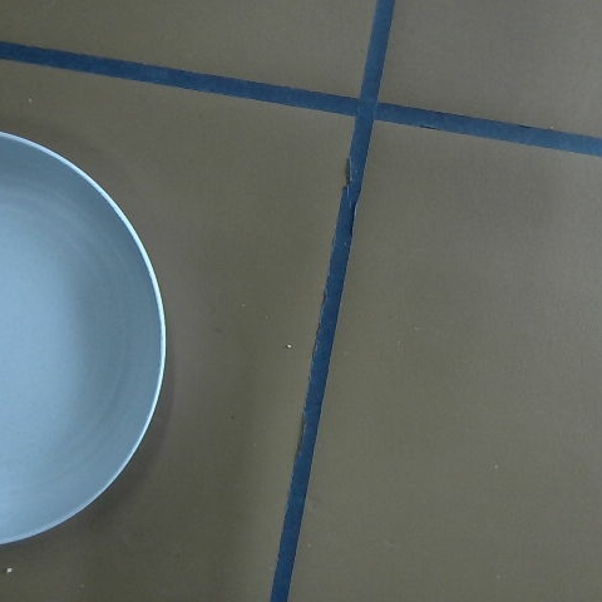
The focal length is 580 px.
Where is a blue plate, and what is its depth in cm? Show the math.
Position in the image: (42, 326)
Edge pixels: (40, 146), (40, 531)
Size in pixels = 531 - 146 = 385 px
Actual size ~ 20.9 cm
Distance = focal length * actual size / size in pixels = 580 * 20.9 / 385 = 31.5 cm
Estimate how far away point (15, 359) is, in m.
0.33
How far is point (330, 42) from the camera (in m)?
0.33
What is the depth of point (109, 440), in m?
0.32
